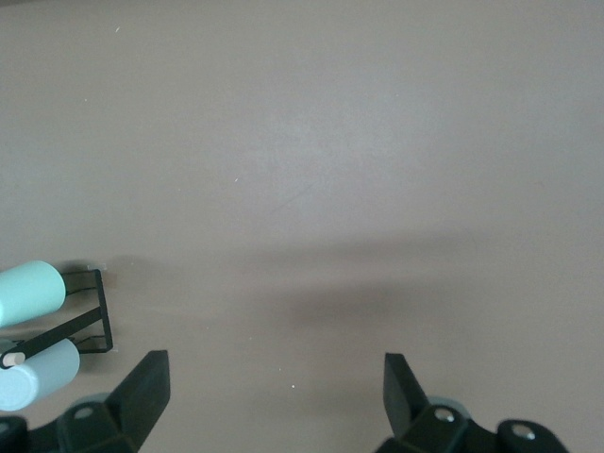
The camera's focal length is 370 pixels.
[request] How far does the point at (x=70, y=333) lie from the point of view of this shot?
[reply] 490 mm.
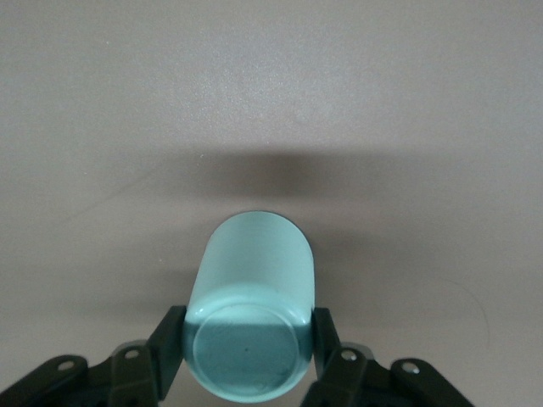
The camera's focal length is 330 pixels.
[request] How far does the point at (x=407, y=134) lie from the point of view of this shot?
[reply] 192 mm.
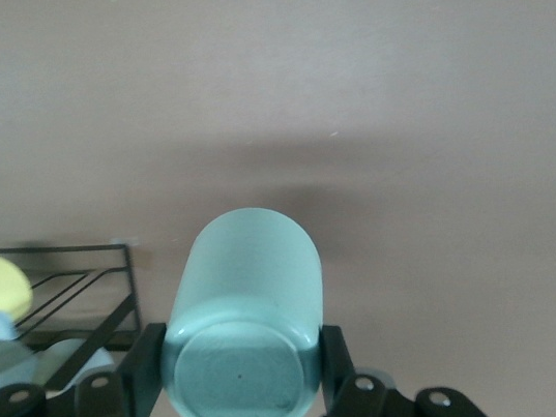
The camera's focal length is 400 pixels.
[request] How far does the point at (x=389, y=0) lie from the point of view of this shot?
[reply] 370 mm.
